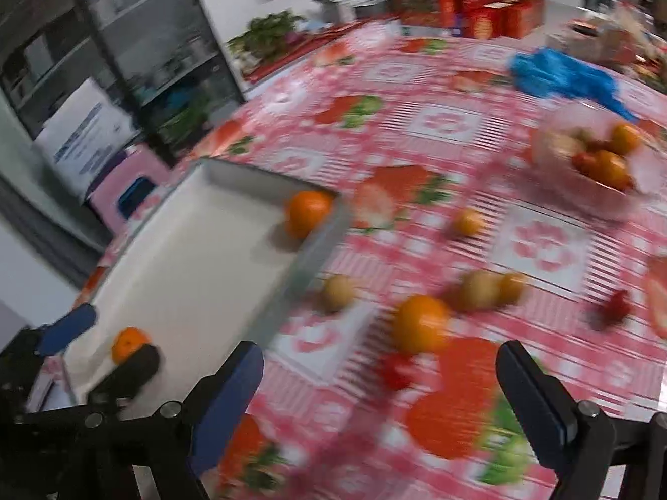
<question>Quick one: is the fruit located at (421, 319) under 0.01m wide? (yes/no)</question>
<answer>No</answer>
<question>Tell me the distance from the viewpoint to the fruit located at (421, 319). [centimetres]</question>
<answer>It's 16cm away.</answer>
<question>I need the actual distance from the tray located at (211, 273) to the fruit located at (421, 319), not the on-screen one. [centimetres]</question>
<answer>About 19cm, straight-line.</answer>
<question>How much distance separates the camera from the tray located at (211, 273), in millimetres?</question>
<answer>It's 246mm away.</answer>
